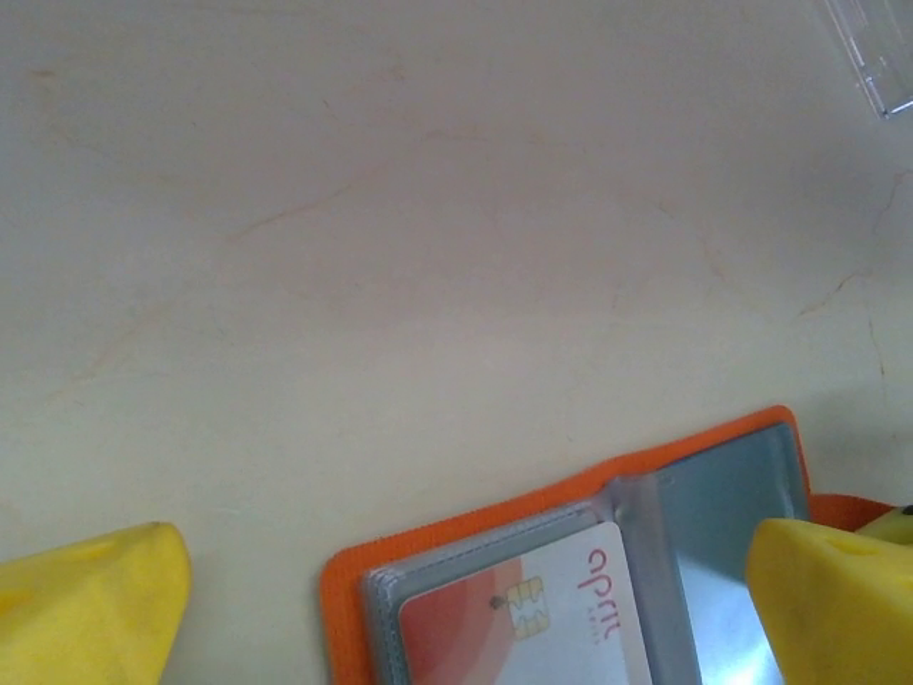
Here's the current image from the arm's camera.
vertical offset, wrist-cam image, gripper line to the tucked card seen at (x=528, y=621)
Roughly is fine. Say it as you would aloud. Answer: down by four centimetres
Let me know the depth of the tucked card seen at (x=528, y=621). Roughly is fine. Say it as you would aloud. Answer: twelve centimetres
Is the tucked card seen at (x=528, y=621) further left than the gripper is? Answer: no
